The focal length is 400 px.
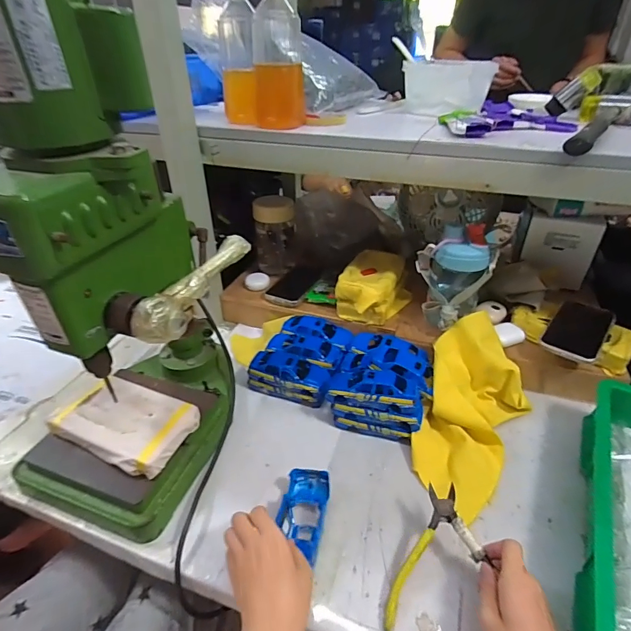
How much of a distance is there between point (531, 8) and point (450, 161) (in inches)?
41.43

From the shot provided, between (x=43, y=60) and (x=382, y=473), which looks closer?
(x=43, y=60)

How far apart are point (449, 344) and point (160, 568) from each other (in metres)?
0.495

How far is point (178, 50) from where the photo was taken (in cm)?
55.1

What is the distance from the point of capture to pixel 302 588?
357 millimetres

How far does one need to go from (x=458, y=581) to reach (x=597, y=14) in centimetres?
155.0

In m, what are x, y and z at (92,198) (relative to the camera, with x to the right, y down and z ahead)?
(-0.205, -0.107, 0.362)

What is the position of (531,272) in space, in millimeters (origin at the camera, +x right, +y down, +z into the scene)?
(386, -76, 705)

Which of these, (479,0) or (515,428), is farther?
(479,0)

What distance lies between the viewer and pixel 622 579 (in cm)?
39.1

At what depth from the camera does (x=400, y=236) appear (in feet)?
2.896

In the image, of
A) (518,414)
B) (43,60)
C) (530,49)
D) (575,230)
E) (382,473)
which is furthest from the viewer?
(530,49)

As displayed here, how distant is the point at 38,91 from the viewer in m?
0.319

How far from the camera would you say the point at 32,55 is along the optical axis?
300 mm

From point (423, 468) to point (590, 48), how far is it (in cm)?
149.3

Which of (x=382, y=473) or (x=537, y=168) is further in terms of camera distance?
(x=382, y=473)

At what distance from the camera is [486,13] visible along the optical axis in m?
1.225

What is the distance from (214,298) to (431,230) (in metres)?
0.464

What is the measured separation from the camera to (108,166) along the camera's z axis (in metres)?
0.361

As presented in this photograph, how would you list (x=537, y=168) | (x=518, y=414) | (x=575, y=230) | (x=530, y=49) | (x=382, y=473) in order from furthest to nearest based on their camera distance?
(x=530, y=49) > (x=575, y=230) > (x=518, y=414) > (x=382, y=473) > (x=537, y=168)

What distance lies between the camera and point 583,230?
71.2 centimetres

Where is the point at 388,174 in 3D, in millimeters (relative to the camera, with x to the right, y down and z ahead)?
(103, -200, 559)

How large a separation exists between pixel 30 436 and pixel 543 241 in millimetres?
933
